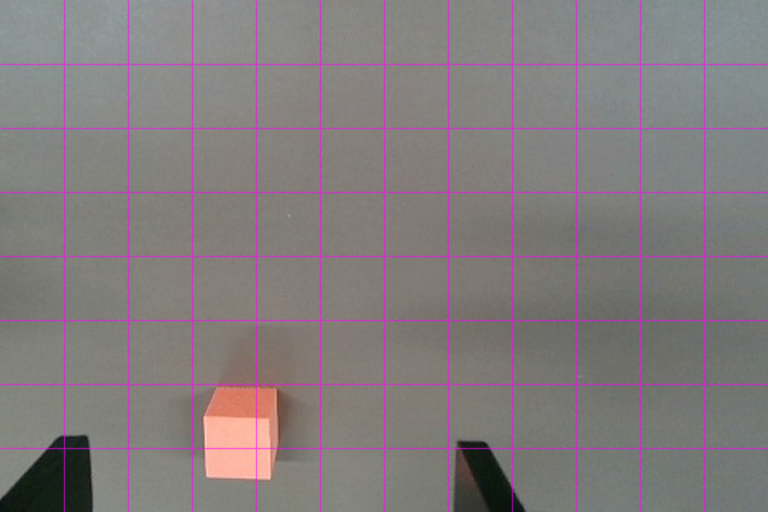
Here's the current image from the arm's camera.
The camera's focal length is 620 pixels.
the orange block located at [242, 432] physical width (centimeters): 6.9
